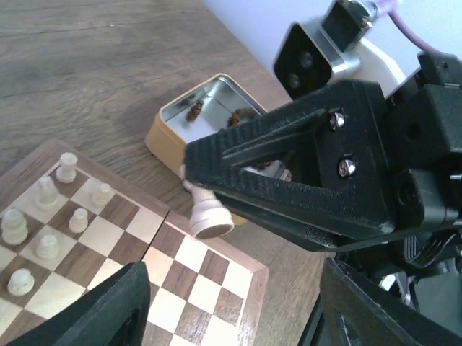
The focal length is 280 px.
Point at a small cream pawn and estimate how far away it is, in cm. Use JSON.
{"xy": [66, 173], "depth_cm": 26.6}
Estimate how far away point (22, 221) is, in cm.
21.1
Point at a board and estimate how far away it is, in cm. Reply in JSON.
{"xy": [207, 286], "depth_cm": 29.5}
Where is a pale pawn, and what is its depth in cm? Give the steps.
Pixel: (79, 220)
Edges: (69, 220), (87, 220)
Span in the image = 87 - 69 = 18 px
True span ~ 1.6 cm
Distance from the camera = focal length * true span / span in the image = 280 * 1.6 / 18 = 24.9 cm
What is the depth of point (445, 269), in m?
0.362
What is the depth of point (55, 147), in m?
0.287
